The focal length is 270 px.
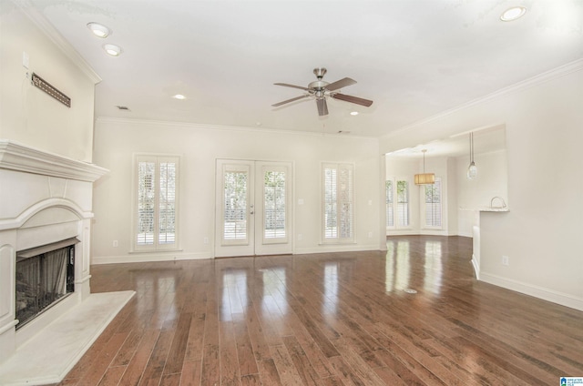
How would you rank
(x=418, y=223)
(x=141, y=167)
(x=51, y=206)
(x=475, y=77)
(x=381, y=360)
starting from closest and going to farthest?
(x=381, y=360)
(x=51, y=206)
(x=475, y=77)
(x=141, y=167)
(x=418, y=223)

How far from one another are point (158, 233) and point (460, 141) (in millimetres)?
7596

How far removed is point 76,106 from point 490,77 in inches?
202

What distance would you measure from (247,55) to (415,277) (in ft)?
13.2

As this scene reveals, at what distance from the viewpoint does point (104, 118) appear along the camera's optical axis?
5.33 metres

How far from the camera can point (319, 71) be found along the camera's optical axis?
3.25 metres

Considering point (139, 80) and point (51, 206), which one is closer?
point (51, 206)

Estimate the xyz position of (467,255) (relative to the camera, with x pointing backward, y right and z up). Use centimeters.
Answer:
(-610, 393, -139)

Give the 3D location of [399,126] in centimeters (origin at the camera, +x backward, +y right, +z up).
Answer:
(-597, 236, 144)

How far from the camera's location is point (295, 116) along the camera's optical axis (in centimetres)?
528

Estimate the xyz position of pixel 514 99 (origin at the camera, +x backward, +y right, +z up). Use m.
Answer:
(-3.81, 3.11, 1.30)

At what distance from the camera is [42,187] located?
2531 mm

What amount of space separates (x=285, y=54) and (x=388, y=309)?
308 cm

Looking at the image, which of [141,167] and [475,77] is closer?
[475,77]

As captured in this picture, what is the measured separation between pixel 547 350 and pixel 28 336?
14.4 feet

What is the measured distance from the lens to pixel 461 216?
9.42 m

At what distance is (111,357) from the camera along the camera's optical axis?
7.07 feet

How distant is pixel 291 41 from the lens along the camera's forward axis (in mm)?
2758

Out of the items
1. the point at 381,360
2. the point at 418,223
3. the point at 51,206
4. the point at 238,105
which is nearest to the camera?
the point at 381,360

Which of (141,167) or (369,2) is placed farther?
(141,167)

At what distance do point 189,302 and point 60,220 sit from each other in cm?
164

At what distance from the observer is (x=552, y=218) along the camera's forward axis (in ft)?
11.1

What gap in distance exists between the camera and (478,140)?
7.02m
